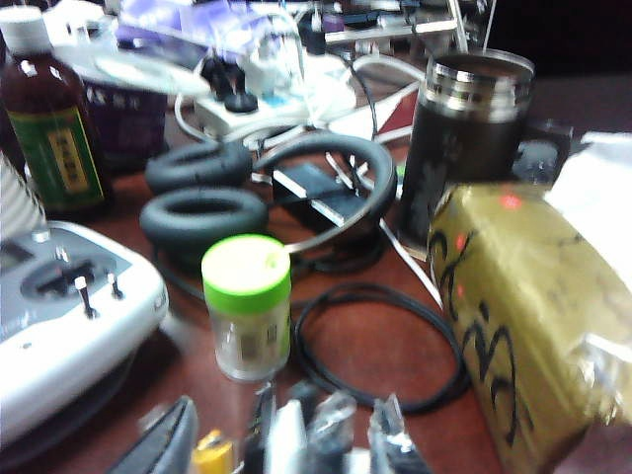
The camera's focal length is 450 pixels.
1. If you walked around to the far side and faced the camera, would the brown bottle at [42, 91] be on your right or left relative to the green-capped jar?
Right
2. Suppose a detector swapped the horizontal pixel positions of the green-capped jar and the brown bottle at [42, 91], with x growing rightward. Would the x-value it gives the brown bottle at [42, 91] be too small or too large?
Too large
